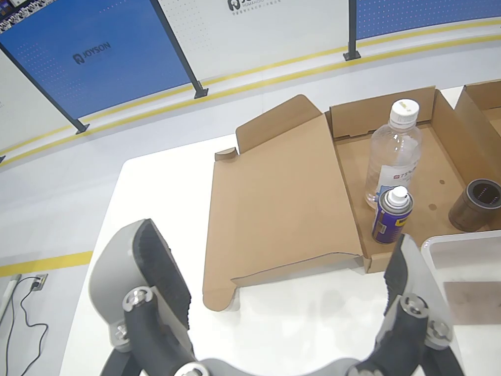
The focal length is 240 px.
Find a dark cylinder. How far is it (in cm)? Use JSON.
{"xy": [482, 198], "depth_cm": 32.9}
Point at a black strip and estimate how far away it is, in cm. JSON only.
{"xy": [352, 54], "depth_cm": 208.1}
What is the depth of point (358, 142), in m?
0.495
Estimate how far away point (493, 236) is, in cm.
26.1
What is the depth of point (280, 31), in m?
1.971
